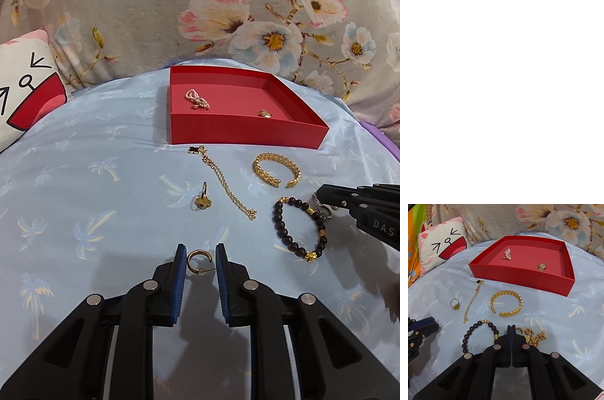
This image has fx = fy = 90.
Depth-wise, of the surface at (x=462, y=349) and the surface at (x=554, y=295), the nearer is the surface at (x=462, y=349).
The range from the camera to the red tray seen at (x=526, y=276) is 17.4 cm.
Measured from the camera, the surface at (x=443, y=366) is 9.7 cm away.
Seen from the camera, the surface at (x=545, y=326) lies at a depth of 13.2 cm.
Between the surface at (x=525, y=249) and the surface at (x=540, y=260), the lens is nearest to the surface at (x=540, y=260).
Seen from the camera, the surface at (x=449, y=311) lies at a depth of 17.4 cm.
